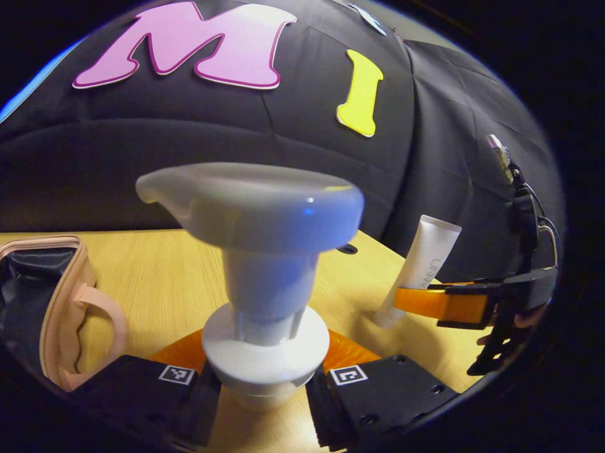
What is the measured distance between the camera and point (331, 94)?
0.345 metres

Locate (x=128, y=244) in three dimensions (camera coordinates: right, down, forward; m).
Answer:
(-0.296, 0.034, 0.257)

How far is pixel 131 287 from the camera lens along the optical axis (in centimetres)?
18.1

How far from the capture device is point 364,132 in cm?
45.6

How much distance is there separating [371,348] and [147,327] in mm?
259

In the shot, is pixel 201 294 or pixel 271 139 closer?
pixel 201 294

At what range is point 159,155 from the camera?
0.244 m

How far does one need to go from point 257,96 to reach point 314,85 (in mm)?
131

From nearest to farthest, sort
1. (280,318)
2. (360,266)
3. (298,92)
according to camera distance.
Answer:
1. (280,318)
2. (298,92)
3. (360,266)

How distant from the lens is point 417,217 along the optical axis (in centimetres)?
71.5

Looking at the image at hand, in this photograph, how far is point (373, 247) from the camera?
0.512m

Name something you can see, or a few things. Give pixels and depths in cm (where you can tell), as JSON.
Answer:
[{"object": "pump bottle", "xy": [265, 353], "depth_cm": 6.5}, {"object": "desk", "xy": [164, 277], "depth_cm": 22.8}, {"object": "open suitcase", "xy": [44, 309]}]

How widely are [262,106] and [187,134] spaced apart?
138mm

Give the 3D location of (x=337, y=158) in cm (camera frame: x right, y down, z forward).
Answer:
(8.6, -17.8, 45.1)

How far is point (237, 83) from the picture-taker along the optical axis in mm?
239

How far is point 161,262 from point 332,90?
0.497 meters

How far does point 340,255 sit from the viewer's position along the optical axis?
0.427 meters

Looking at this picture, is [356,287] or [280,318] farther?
[356,287]
